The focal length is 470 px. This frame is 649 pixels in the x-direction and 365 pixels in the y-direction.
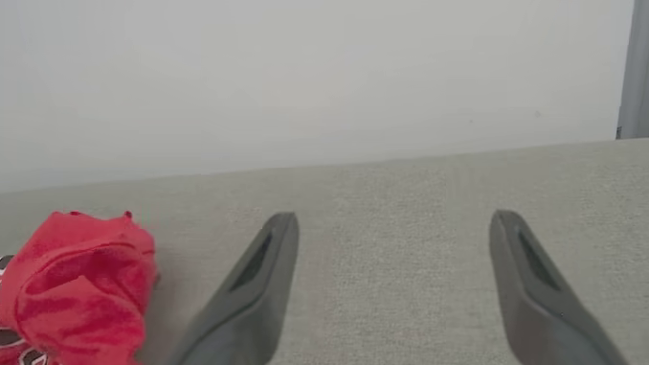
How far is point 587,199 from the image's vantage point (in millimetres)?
346

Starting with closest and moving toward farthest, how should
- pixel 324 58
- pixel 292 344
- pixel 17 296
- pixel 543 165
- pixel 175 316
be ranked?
pixel 17 296 < pixel 292 344 < pixel 175 316 < pixel 543 165 < pixel 324 58

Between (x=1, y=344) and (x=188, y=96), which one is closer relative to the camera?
(x=1, y=344)

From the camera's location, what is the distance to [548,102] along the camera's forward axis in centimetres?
56.9

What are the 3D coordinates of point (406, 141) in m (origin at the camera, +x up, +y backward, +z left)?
(0.057, -0.638, -0.112)

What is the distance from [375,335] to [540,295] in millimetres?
211

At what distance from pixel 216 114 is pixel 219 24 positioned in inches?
4.86

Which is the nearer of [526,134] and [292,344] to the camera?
[292,344]

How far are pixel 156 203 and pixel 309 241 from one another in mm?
188

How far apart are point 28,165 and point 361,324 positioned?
2.252 ft

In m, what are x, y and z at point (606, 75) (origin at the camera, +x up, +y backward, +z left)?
(0.132, -0.536, -0.343)

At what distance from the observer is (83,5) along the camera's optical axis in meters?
0.61

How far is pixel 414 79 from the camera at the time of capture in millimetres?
587

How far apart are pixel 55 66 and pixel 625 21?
0.72 meters

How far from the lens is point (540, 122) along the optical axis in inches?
23.06

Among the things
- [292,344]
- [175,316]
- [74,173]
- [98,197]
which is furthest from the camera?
[74,173]

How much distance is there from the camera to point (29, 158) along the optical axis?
30.15 inches

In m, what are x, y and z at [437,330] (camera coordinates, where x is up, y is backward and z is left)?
(-0.087, -0.274, -0.067)

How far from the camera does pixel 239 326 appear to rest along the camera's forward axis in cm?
8.0

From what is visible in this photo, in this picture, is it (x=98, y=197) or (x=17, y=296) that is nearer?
(x=17, y=296)

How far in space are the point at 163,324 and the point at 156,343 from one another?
0.64 inches

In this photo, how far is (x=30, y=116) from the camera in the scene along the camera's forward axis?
72.0 cm

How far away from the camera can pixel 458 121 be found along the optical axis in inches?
23.92
